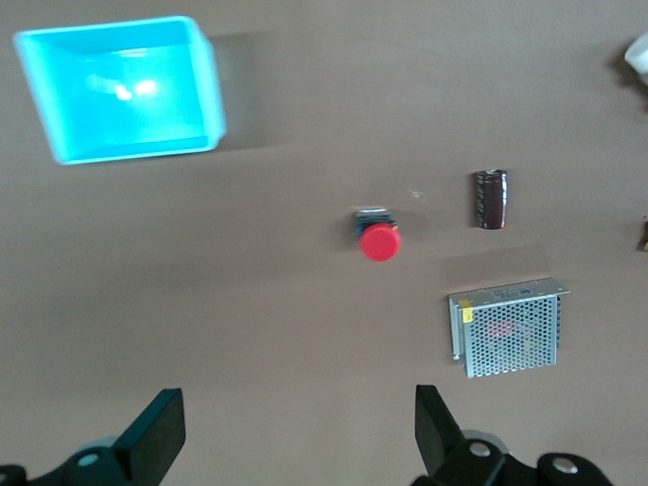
Horizontal and vertical move so the jaws point at the cyan box @ 122,90?
(1) 200 millimeters to the right; 202 millimeters up
(2) 200 millimeters to the left; 202 millimeters up
(3) 200 millimeters to the right; 202 millimeters down
(4) 200 millimeters to the left; 202 millimeters down
2

Horizontal and vertical move so the jaws point at the red button @ 381,243?
(1) 62 millimeters to the left; 47 millimeters up
(2) 62 millimeters to the right; 47 millimeters down
(3) 62 millimeters to the right; 47 millimeters up
(4) 62 millimeters to the left; 47 millimeters down
3

Moving forward 610 millimeters along where it's aimed, does the hand stay short of the cyan box @ 122,90?
(1) Yes
(2) No
2

How far forward of the tool tip is the red button @ 381,243, along the tool axis?
(1) 111 millimeters
(2) 220 millimeters
(3) 435 millimeters
(4) 860 millimeters
2

